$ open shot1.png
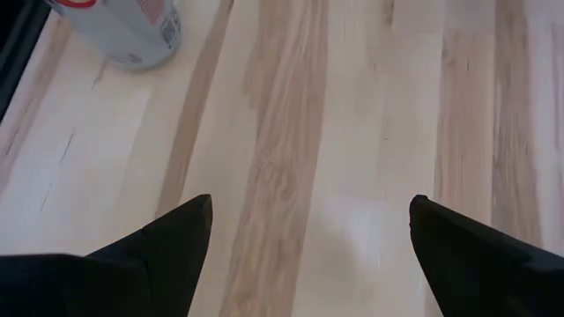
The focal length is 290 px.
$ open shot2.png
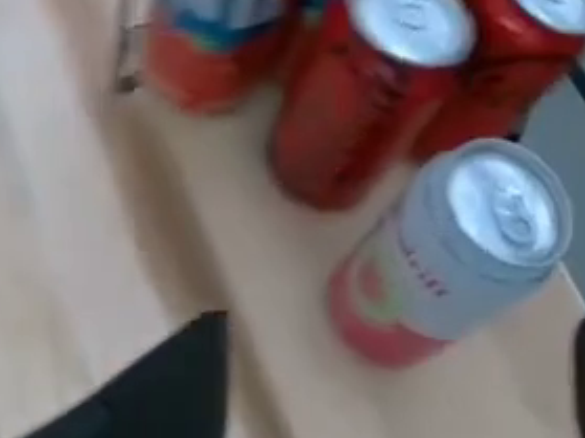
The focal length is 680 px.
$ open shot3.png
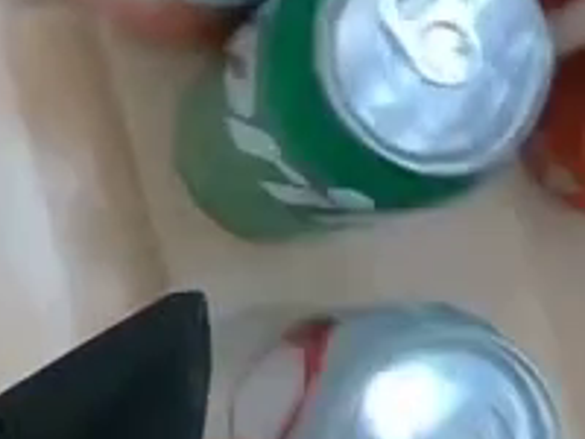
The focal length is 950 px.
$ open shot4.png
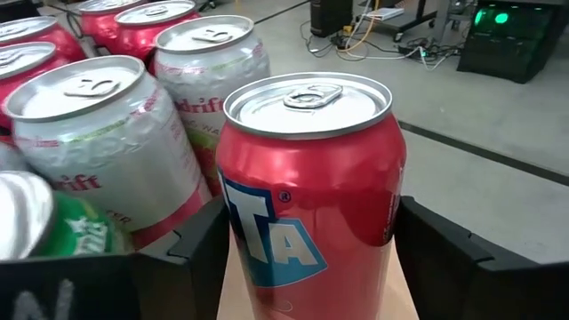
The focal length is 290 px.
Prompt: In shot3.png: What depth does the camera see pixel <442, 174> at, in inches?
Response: It's 8.0 inches away.

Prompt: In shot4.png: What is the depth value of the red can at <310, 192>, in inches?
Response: About 3.0 inches from the camera.

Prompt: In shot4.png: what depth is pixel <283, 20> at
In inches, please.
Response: I'd estimate 134.6 inches.

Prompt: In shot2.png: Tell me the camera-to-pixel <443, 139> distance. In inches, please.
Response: 14.7 inches, roughly.

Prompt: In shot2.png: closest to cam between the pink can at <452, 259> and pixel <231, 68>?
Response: The pink can at <452, 259> is the nearer one.

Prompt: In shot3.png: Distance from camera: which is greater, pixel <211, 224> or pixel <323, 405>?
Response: My answer is pixel <211, 224>.

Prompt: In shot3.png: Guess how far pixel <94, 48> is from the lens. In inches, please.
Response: It's about 13.8 inches away.

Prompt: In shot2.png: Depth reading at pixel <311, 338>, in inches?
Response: The depth is 13.1 inches.

